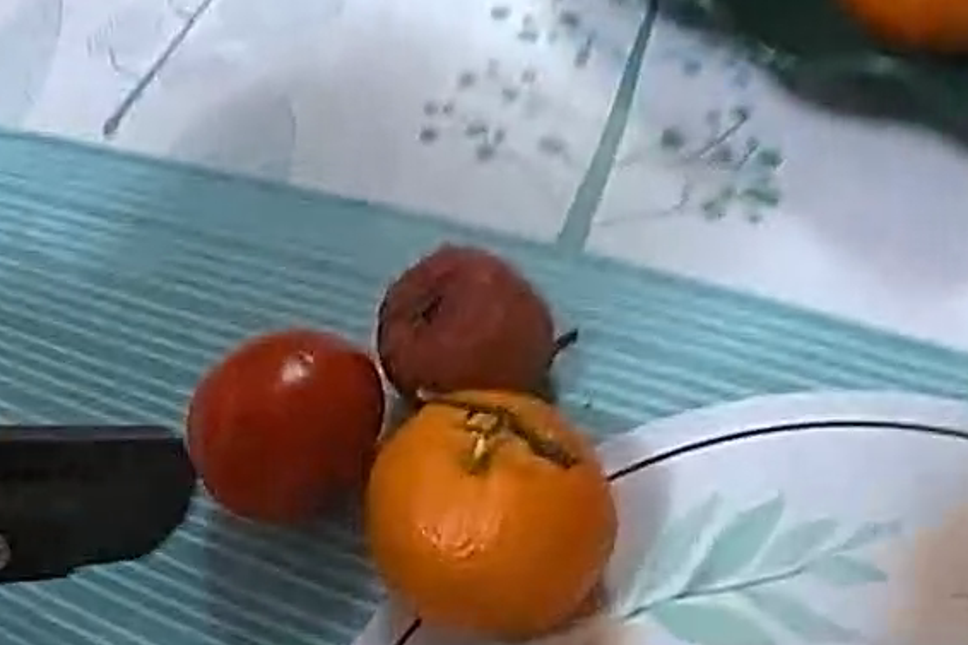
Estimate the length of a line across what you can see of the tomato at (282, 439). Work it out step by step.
Actual span ≈ 3.3 cm
Opposite edges: (275, 523), (293, 329)
Apparent span = √((293 - 275)² + (523 - 329)²) = 195 px
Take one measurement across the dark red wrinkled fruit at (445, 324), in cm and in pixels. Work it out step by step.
Actual span ≈ 3.1 cm
Opposite edges: (375, 328), (555, 318)
Apparent span = √((555 - 375)² + (328 - 318)²) = 180 px
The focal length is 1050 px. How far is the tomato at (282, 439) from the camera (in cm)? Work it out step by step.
Depth = focal length · actual span / apparent span = 1050 · 3.3 / 195 = 17.8 cm
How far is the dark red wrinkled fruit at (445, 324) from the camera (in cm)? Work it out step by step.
Depth = focal length · actual span / apparent span = 1050 · 3.1 / 180 = 18.1 cm
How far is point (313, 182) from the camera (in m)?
0.228
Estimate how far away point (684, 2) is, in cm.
24.6
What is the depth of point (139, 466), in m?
0.127
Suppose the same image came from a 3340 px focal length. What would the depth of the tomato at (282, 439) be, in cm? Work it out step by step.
Depth = focal length · actual span / apparent span = 3340 · 3.3 / 195 = 56.5 cm
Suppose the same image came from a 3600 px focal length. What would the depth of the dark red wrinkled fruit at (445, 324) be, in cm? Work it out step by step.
Depth = focal length · actual span / apparent span = 3600 · 3.1 / 180 = 62.0 cm
